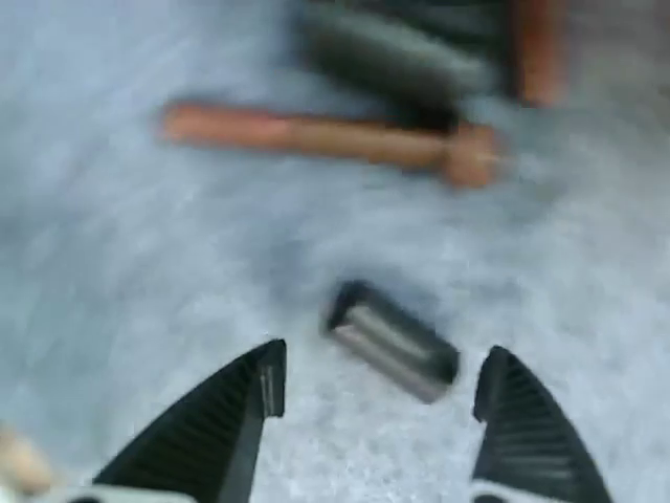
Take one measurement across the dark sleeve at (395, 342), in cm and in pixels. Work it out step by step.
True span ≈ 3.9 cm
Opposite edges: (334, 299), (452, 383)
Span in pixels = sqrt((452 - 334)^2 + (383 - 299)^2) = 145 px
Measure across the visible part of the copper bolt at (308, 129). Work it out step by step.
True span ≈ 7.8 cm
Opposite edges: (166, 107), (500, 160)
Span in pixels = sqrt((500 - 166)^2 + (160 - 107)^2) = 338 px
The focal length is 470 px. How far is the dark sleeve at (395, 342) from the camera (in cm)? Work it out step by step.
Depth = focal length * true span / span in pixels = 470 * 3.9 / 145 = 12.6 cm
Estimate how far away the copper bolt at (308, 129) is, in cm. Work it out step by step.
Depth = focal length * true span / span in pixels = 470 * 7.8 / 338 = 10.8 cm
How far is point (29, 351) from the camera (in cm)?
14.0
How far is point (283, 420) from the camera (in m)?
0.153
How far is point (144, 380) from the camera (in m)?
0.145
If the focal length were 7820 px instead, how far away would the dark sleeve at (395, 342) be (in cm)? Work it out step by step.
Depth = focal length * true span / span in pixels = 7820 * 3.9 / 145 = 210.3 cm
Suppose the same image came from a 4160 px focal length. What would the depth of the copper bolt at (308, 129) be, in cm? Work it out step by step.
Depth = focal length * true span / span in pixels = 4160 * 7.8 / 338 = 96.0 cm
